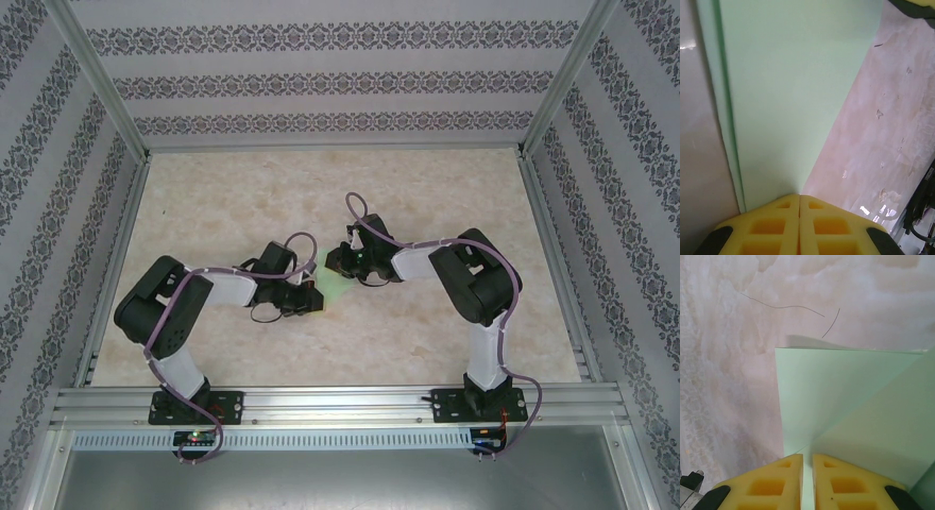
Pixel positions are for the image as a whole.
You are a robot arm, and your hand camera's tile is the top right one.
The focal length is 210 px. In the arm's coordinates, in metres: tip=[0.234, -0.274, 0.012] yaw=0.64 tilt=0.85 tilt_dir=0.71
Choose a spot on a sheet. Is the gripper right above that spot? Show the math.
Sheet: pixel (791, 95)
Going straight down, the gripper lands at: (794, 202)
Gap right in the image ≈ -0.001 m
Gap up in the image ≈ 0.051 m
Image right, in the arm's axes = (cos(yaw), sin(yaw)) = (cos(0.64), sin(0.64)) = (0.802, 0.597)
Image up, in the arm's axes = (-sin(yaw), cos(yaw)) = (-0.597, 0.802)
Move = gap right * image right + gap up * image up = -0.001 * (0.802, 0.597) + 0.051 * (-0.597, 0.802) = (-0.031, 0.040) m
New position = tip + move = (0.234, -0.274) + (-0.031, 0.040) = (0.203, -0.234) m
Distance to move = sqrt((-0.031)^2 + 0.040^2) = 0.051 m
Lined up (within 0.02 m)? 0.051 >= 0.02, so no
